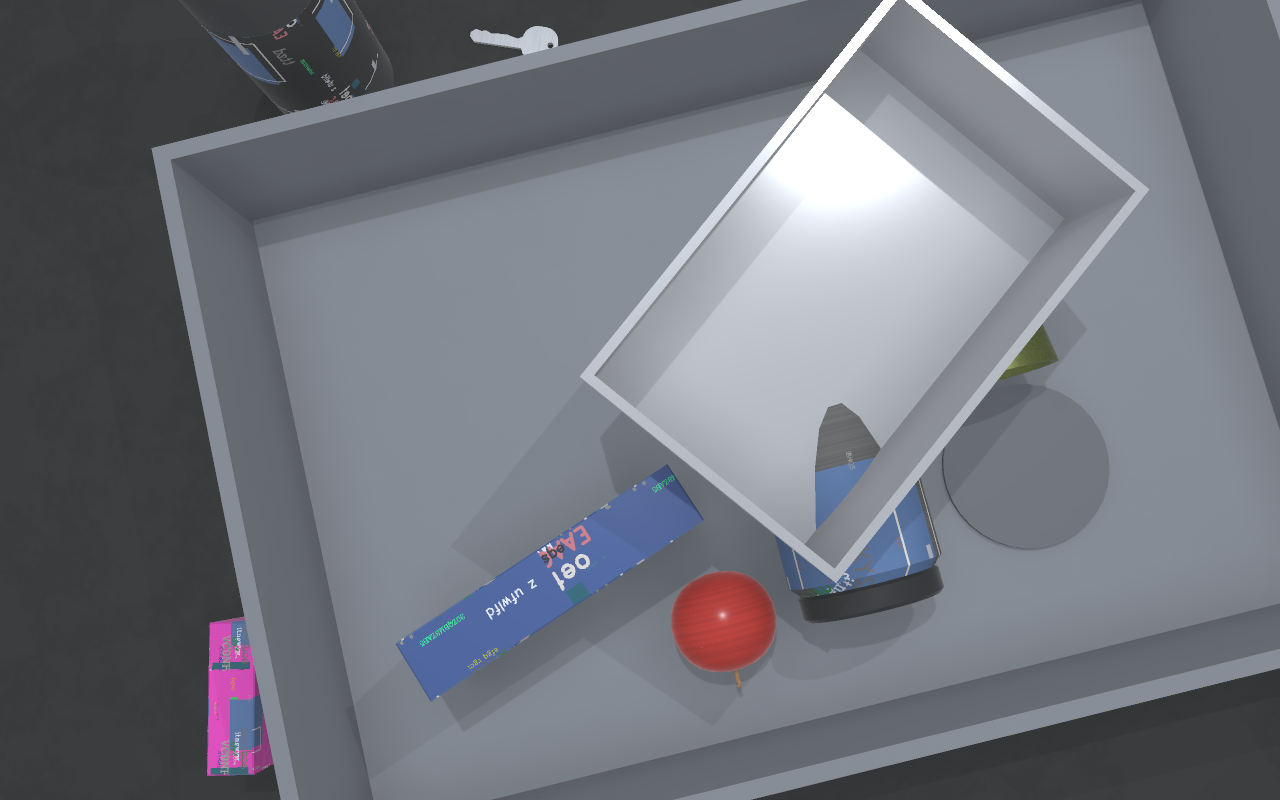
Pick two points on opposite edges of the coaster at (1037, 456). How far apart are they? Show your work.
Real span ≈ 9.9 cm
Edges: (978, 532), (1079, 405)
Span in pixels = √((1079 − 978)² + (532 − 405)²) = 162 px
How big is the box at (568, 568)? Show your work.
Real span ≈ 16.9 cm
Edges: (413, 672), (685, 492)
Span in pixels = √((685 − 413)² + (672 − 492)²) = 326 px
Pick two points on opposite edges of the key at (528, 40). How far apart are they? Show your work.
Real span ≈ 5.0 cm
Edges: (479, 43), (557, 39)
Span in pixels = √((557 − 479)² + (43 − 39)²) = 78 px
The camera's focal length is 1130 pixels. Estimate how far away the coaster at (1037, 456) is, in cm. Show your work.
Distance = focal length × real span / span in pixels = 1130 × 9.9 / 162 = 69.1 cm
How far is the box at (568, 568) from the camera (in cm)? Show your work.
Distance = focal length × real span / span in pixels = 1130 × 16.9 / 326 = 58.6 cm
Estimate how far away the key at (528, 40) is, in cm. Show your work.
Distance = focal length × real span / span in pixels = 1130 × 5.0 / 78 = 72.4 cm
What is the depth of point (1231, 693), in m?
0.665
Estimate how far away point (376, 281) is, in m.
0.709
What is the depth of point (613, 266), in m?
0.705
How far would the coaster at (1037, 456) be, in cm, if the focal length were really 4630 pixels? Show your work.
Distance = focal length × real span / span in pixels = 4630 × 9.9 / 162 = 282.9 cm
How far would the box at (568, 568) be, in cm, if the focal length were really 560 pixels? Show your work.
Distance = focal length × real span / span in pixels = 560 × 16.9 / 326 = 29.0 cm
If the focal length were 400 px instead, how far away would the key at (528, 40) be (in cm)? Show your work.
Distance = focal length × real span / span in pixels = 400 × 5.0 / 78 = 25.6 cm
